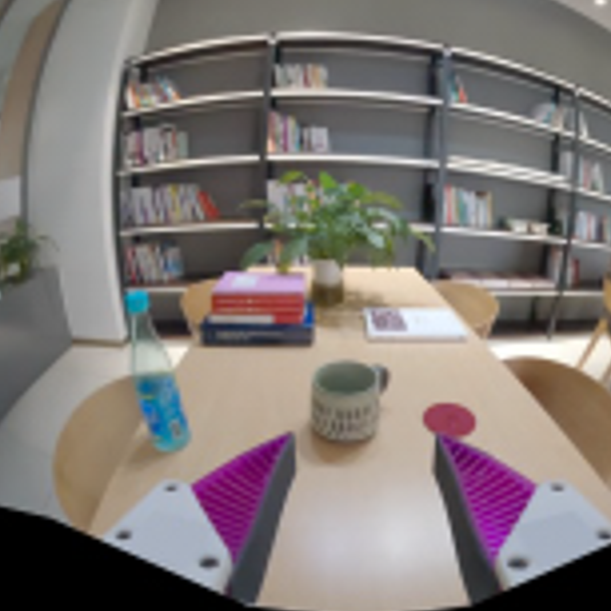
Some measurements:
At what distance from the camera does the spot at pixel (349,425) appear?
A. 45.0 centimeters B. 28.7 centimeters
A.

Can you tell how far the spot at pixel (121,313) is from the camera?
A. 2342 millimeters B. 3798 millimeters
A.

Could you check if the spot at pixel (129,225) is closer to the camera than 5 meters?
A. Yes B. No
A.

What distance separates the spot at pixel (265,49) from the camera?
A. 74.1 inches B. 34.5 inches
A.

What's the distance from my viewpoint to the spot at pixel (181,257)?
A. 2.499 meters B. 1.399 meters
A.

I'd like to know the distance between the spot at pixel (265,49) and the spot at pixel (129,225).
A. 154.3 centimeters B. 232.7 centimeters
A.

